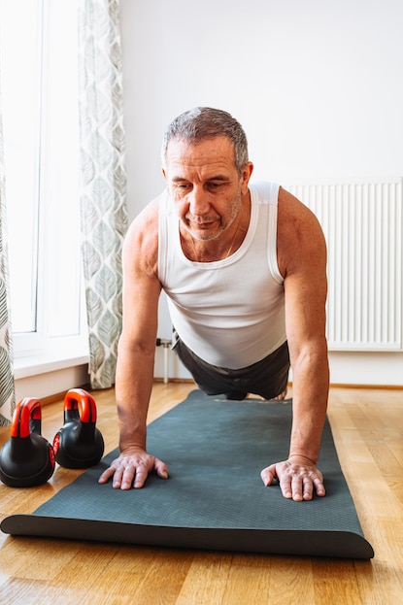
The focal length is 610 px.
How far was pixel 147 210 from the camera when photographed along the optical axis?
5.54 ft

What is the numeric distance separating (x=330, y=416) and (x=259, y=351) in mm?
857

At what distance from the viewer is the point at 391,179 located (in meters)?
3.81

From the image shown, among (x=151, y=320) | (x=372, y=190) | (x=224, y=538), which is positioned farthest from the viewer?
(x=372, y=190)

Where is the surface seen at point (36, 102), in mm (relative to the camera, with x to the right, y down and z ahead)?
(-873, -1057, 3200)

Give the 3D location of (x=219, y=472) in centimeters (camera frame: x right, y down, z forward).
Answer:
(5, 45, 159)

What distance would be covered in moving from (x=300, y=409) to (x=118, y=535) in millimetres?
558

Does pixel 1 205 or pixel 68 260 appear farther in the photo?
pixel 68 260

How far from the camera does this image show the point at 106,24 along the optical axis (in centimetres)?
366

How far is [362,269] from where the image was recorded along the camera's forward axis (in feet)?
12.5

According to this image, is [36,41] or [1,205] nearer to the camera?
[1,205]

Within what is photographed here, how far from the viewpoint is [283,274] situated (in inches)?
61.7

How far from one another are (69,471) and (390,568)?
0.92 m

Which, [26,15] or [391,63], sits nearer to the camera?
[26,15]

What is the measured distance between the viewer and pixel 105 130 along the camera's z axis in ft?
11.8

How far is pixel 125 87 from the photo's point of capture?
4.14 m

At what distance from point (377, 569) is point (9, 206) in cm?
253

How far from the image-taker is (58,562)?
107 centimetres

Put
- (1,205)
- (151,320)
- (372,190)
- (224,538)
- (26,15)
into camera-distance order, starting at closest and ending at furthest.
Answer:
(224,538) → (151,320) → (1,205) → (26,15) → (372,190)

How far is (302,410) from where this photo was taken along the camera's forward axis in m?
1.49

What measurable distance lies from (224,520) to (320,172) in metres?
3.10

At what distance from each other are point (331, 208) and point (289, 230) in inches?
94.8

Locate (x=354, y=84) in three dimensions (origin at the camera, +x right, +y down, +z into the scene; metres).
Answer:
(0.99, -1.40, 3.89)
